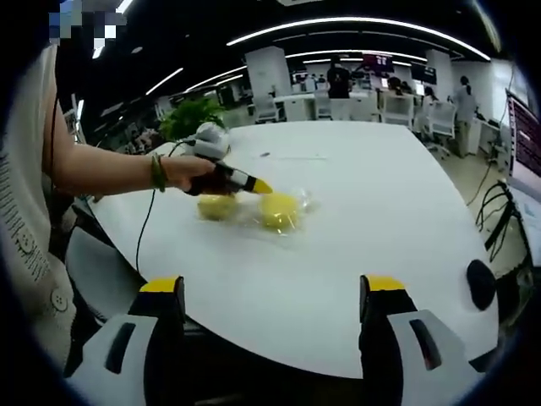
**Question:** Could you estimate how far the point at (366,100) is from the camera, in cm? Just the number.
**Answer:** 239.3

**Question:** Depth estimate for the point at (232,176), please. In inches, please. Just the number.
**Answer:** 13.6

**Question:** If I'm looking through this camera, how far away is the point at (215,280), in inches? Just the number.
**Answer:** 11.2

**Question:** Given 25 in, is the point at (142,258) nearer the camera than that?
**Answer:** yes

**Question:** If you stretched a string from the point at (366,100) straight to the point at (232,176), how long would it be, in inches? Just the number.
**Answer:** 123.4

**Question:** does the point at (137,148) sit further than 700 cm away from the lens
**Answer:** no

